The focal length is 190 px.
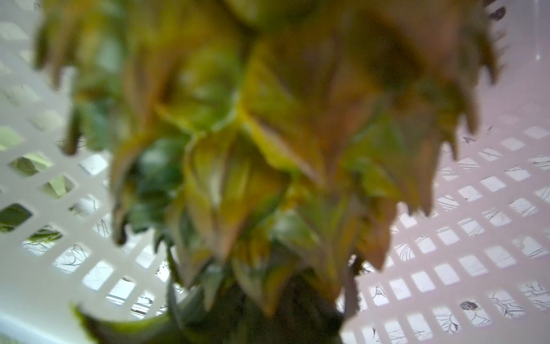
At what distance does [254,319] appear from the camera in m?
0.062

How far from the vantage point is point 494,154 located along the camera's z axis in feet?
0.450

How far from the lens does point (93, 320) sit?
0.211 ft
